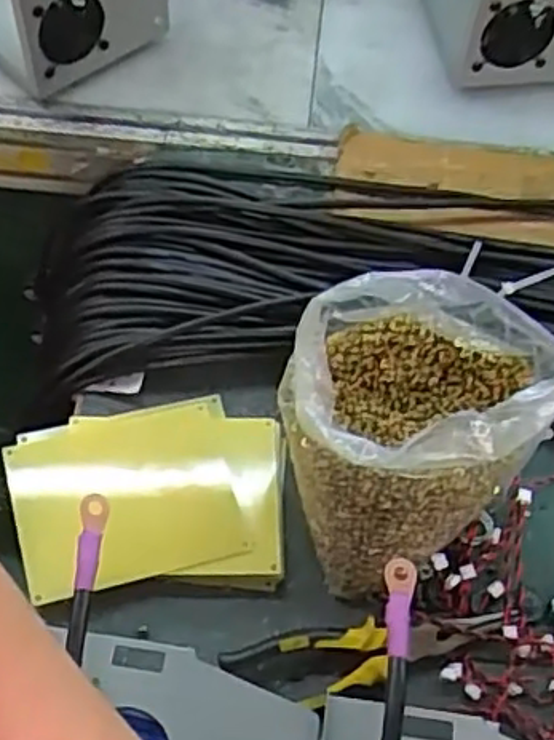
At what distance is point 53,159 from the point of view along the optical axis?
0.878 meters

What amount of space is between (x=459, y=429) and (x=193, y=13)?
598 millimetres

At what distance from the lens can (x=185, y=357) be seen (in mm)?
702

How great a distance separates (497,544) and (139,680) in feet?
0.924

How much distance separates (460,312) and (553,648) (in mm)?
235

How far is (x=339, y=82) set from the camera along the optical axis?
3.043 ft

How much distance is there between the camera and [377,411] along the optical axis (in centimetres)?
61.1

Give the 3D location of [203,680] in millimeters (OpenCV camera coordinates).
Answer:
(-41, 175, 498)

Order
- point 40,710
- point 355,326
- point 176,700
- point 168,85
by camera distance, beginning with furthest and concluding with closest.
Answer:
point 168,85, point 355,326, point 176,700, point 40,710

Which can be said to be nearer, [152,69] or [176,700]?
[176,700]

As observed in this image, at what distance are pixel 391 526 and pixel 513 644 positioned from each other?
0.122 metres

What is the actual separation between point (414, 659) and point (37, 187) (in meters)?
0.585

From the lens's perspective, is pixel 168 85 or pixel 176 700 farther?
pixel 168 85

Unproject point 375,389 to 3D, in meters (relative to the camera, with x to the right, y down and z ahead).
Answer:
(0.067, 0.014, 0.620)

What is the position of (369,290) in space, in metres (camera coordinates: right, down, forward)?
(0.059, -0.050, 0.594)

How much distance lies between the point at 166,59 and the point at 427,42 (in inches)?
10.98

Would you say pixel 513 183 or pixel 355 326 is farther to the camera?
pixel 513 183

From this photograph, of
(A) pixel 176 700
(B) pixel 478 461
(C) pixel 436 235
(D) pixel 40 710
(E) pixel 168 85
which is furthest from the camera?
(E) pixel 168 85

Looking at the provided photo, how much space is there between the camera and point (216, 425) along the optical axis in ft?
2.217

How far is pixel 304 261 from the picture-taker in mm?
780

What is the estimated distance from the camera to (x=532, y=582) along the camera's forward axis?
0.633 meters

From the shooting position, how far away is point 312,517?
24.00 inches

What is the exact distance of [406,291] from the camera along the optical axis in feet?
1.959
